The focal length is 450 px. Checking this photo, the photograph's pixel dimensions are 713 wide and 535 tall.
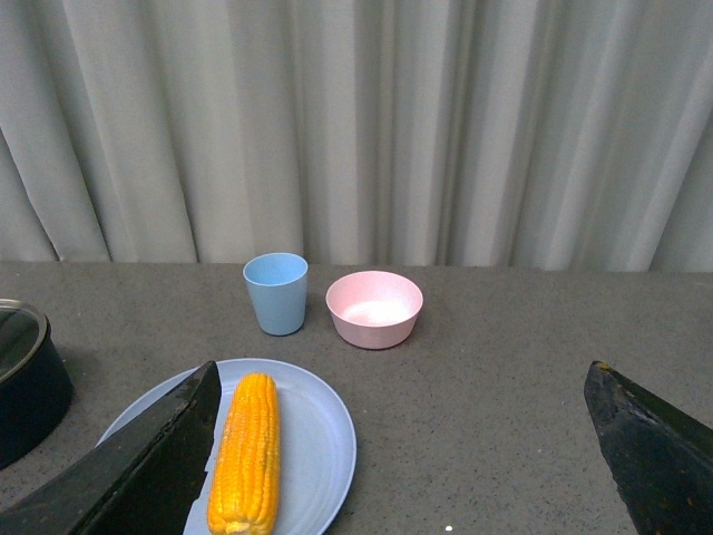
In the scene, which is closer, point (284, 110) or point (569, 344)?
point (569, 344)

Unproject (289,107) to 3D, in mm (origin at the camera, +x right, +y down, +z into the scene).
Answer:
(-93, -227, 608)

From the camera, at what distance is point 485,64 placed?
1.941 ft

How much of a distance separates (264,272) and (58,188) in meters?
0.34

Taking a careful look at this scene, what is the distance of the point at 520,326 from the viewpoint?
1.879 feet

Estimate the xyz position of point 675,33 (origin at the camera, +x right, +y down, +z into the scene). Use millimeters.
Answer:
(402, -301, 555)

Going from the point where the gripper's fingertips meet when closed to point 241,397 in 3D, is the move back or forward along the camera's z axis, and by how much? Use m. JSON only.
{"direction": "forward", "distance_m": 0.309}

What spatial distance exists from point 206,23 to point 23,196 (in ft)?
1.28

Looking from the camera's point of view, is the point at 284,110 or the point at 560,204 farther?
the point at 560,204

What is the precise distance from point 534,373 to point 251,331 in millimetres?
342

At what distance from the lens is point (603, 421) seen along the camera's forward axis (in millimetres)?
93

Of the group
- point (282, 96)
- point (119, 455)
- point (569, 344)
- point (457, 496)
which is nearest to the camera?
point (119, 455)

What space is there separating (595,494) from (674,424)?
0.36 meters

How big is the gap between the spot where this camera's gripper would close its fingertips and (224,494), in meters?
0.28

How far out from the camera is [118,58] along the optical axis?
1.795ft

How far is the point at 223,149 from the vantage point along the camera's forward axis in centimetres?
62.0

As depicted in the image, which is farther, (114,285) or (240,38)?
(114,285)

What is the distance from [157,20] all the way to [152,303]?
36.8 cm

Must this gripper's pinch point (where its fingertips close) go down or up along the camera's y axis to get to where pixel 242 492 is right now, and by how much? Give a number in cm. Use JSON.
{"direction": "down", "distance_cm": 13.7}

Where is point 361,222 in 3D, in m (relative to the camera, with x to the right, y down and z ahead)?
(0.007, -0.078, 0.687)

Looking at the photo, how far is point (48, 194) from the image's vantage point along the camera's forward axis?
63.9cm

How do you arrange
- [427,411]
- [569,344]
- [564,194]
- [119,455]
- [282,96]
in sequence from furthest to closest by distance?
[564,194]
[282,96]
[569,344]
[427,411]
[119,455]

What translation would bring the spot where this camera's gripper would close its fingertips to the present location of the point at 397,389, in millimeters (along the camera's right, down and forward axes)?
(35, 102, 375)

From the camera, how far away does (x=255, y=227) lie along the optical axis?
2.228ft

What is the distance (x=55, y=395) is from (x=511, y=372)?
473 mm

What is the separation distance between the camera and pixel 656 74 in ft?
1.92

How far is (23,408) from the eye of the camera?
0.39 meters
